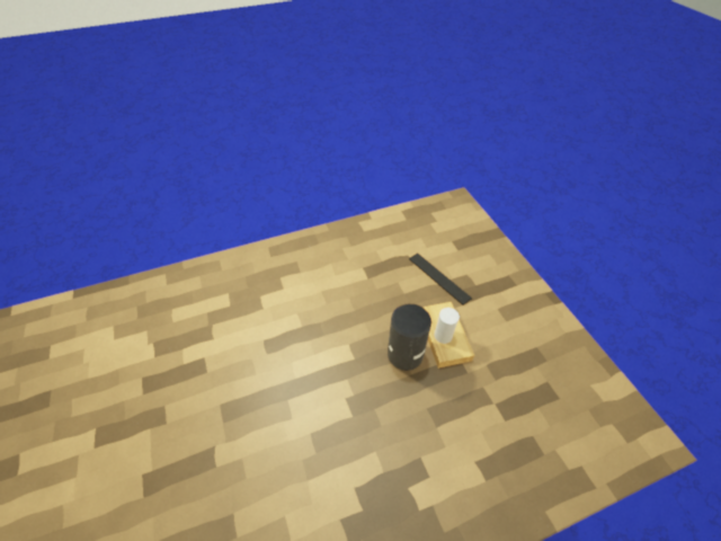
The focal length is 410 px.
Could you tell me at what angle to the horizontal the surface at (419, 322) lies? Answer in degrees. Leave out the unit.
0
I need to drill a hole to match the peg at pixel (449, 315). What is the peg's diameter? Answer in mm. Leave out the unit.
33
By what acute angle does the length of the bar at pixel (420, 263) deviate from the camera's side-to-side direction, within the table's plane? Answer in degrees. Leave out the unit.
51
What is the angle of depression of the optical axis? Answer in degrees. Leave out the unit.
50
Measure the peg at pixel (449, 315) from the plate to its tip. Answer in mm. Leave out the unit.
67
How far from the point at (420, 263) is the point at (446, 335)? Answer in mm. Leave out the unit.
213
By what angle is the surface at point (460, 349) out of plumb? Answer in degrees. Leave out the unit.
90
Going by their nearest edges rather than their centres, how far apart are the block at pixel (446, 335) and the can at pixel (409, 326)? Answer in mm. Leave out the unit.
17
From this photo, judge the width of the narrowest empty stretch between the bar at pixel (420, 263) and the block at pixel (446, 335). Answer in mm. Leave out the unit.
25
